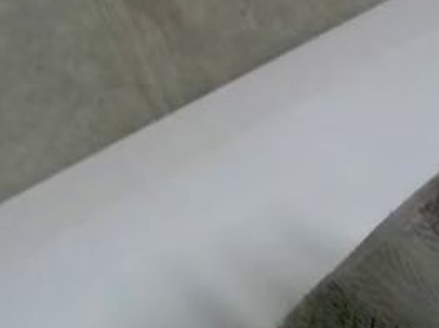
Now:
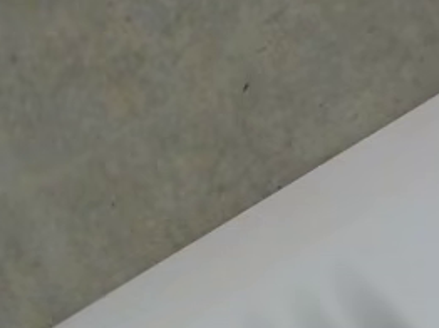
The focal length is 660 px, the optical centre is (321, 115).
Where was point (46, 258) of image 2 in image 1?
out of view
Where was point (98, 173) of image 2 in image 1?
out of view
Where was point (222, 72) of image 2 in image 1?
out of view
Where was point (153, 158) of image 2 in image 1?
out of view
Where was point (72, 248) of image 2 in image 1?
out of view
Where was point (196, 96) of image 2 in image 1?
out of view
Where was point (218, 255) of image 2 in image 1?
out of view
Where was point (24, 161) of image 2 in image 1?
out of view
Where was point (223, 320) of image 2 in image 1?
out of view
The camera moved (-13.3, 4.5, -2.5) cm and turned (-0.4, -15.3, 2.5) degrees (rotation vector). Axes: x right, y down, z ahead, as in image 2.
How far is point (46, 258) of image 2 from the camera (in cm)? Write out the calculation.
Same point in image 1: out of view, so can't triangulate
Estimated depth ≈ 58.1 cm
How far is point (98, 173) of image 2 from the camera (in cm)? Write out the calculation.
Same point in image 1: out of view, so can't triangulate
Estimated depth ≈ 58.2 cm
